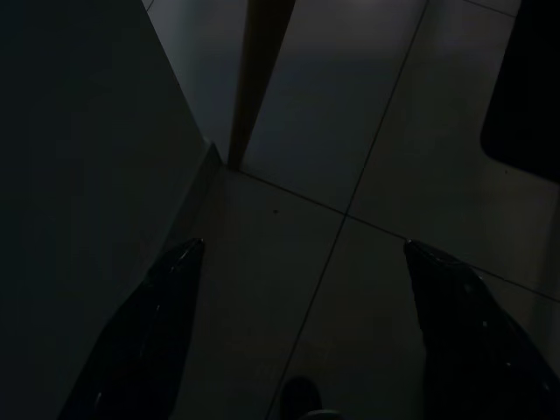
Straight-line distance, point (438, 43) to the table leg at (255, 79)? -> 552 millimeters
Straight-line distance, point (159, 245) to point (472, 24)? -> 840 millimeters
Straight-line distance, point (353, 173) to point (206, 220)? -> 307 millimeters
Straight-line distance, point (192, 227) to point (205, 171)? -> 113 millimeters
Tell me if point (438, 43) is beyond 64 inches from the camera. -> no
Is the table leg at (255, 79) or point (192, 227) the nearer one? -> the table leg at (255, 79)
